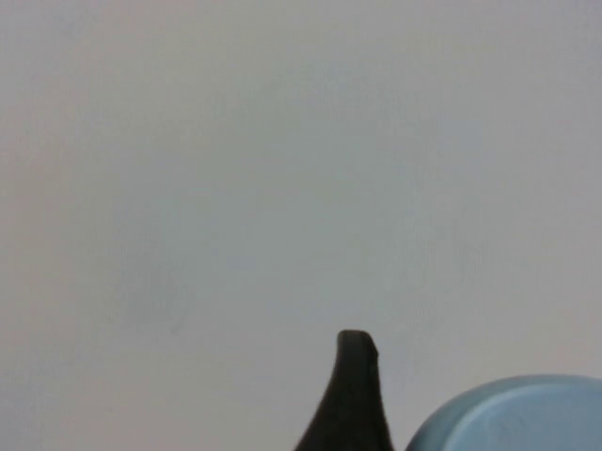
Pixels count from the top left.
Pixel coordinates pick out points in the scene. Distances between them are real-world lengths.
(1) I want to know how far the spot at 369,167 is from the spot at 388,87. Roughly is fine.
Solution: About 8 centimeters apart.
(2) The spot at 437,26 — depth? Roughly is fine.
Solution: It's about 54 centimeters away.
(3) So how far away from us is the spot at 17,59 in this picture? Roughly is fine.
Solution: Around 52 centimeters.
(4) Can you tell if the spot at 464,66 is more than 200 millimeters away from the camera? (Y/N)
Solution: Y.
